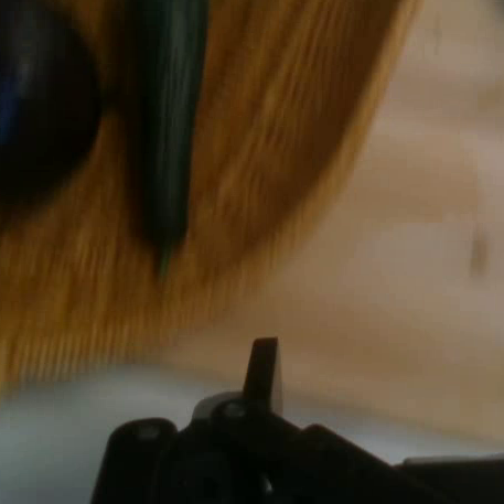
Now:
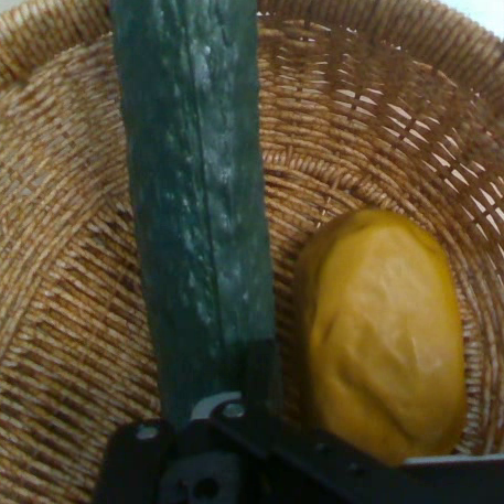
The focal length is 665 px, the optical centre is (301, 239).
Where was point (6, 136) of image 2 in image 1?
out of view
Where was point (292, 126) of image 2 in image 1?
out of view
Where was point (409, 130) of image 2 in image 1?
out of view
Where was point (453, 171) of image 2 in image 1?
out of view
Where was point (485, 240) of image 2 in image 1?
out of view
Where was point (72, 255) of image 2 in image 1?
out of view
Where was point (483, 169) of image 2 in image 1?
out of view
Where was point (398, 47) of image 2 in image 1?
out of view
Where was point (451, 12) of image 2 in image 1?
out of view
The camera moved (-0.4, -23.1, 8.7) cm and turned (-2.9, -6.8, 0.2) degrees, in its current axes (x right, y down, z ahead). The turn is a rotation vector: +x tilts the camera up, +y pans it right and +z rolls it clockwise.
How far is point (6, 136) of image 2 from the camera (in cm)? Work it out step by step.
Match in image 1: out of view, so can't triangulate
Depth ≈ 23.6 cm
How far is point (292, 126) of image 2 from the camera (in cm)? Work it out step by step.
Match in image 1: out of view, so can't triangulate
Depth ≈ 25.9 cm
